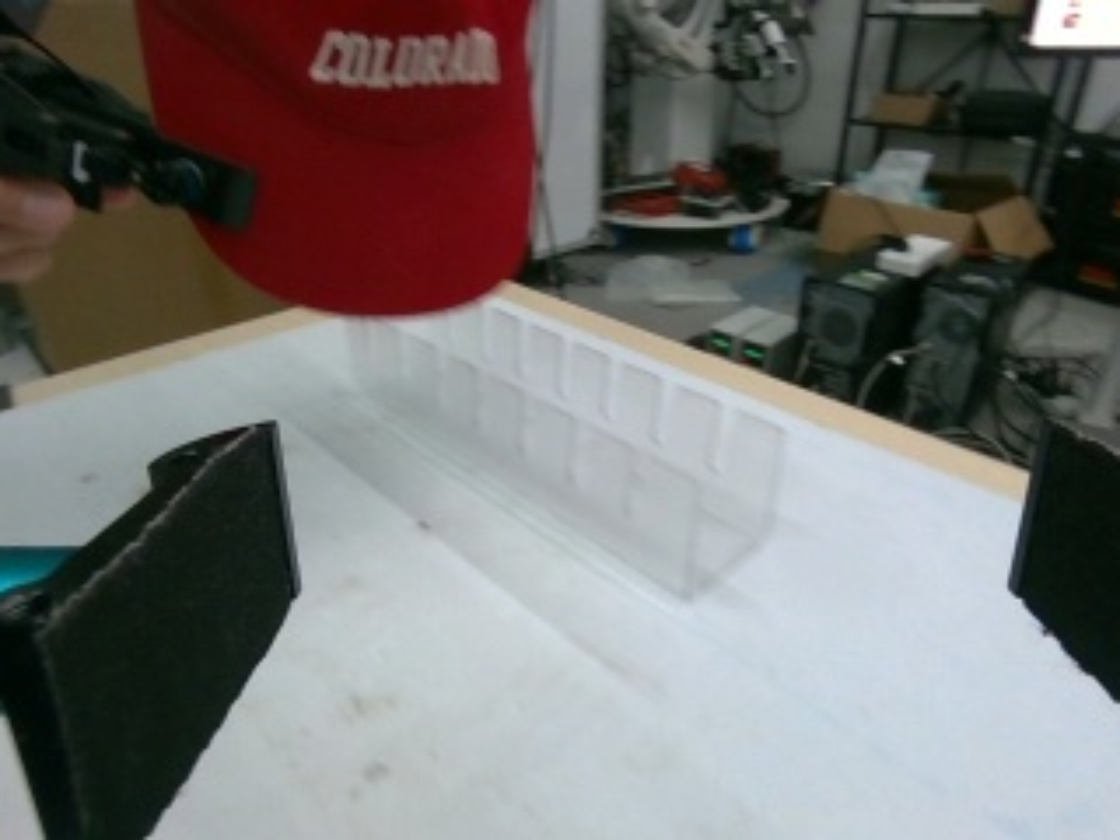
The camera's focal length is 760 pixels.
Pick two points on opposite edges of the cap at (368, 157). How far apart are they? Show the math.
Real size ~ 12.8 cm
Opposite edges: (215, 157), (533, 157)
Size in the image = 533 - 215 = 318 px
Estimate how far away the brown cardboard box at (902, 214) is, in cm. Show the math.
Real size ~ 66.7 cm
Opposite edges: (824, 213), (1037, 217)
Size in the image = sqrt((1037 - 824)**2 + (217 - 213)**2) = 213 px
Distance = focal length * real size / size in the image = 760 * 66.7 / 213 = 238.0 cm
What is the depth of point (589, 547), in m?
0.383
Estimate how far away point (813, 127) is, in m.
3.361
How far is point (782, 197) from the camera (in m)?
3.284
